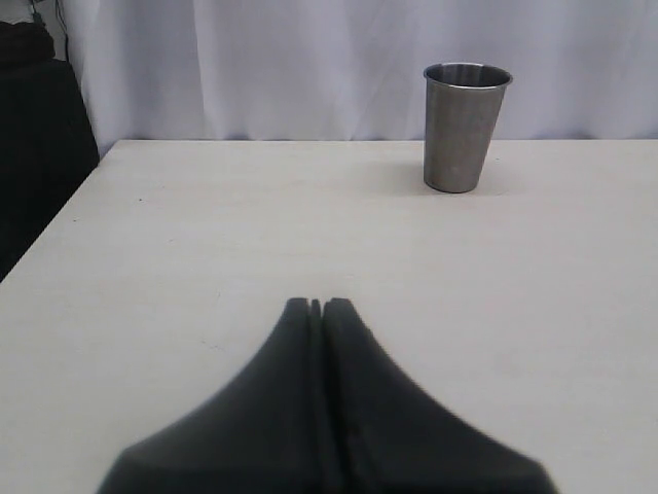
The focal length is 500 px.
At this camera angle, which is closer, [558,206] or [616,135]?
[558,206]

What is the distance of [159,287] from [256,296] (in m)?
0.083

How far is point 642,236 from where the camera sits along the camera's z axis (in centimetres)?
49.0

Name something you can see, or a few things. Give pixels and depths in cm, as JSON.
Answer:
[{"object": "cup", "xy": [464, 128], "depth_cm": 51.4}]

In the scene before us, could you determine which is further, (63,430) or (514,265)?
(514,265)

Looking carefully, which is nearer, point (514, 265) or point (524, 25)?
point (514, 265)

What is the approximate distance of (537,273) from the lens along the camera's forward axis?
1.451 ft

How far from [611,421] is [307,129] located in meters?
0.485

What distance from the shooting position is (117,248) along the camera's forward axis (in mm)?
473

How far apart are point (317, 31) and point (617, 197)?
0.388 meters

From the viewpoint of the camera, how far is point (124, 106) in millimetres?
656

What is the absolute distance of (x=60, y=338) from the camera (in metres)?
0.376

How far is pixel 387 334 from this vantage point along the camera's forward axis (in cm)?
37.6

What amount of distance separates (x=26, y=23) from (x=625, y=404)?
0.687 metres

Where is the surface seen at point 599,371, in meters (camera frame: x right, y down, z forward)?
(0.186, 0.100, 0.348)

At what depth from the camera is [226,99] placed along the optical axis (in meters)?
0.653

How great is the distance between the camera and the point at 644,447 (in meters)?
0.299

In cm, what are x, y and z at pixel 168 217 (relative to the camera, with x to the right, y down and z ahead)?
(-16.3, -0.6, 51.9)
